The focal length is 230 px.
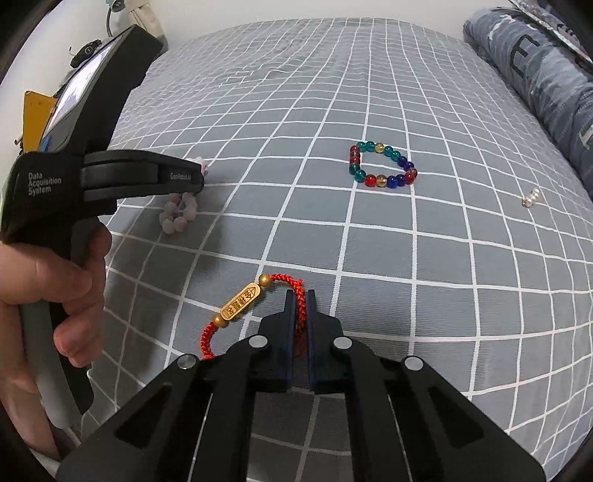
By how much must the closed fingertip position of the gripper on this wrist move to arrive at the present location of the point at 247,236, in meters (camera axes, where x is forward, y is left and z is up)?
(0.033, 0.041, 0.040)

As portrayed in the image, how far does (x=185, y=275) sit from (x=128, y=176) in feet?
0.313

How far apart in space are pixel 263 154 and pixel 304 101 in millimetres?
136

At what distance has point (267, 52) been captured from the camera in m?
0.484

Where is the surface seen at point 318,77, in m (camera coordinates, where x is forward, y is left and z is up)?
(0.341, -0.029, 0.302)

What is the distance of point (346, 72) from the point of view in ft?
1.158

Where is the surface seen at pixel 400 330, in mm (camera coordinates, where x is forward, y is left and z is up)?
(119, -58, -52)

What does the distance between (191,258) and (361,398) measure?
15.0 centimetres

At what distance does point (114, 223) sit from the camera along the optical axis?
0.188 meters

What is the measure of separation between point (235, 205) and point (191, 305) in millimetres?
87

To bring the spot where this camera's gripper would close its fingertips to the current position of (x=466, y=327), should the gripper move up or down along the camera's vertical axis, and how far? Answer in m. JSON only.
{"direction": "down", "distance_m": 0.019}

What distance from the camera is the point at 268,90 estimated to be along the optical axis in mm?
320

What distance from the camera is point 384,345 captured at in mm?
115

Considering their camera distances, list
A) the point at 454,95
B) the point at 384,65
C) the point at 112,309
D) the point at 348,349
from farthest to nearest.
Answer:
the point at 384,65, the point at 454,95, the point at 112,309, the point at 348,349

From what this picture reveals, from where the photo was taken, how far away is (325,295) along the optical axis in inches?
5.31

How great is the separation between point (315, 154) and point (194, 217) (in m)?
0.125

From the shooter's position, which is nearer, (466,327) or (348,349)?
(348,349)

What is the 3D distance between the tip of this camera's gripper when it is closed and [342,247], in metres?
0.047

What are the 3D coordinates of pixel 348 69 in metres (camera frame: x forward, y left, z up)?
(0.360, -0.093, 0.348)

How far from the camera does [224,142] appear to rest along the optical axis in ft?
0.786

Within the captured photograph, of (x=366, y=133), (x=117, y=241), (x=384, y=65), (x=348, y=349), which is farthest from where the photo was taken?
(x=384, y=65)

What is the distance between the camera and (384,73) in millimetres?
350

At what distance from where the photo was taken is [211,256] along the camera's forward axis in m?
0.156

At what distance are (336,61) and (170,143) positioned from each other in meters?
0.397

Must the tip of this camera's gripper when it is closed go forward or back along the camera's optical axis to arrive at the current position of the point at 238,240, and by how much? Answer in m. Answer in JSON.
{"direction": "forward", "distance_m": 0.032}

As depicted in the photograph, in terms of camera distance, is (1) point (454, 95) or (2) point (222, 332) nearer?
(2) point (222, 332)

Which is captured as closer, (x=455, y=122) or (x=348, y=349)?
(x=348, y=349)
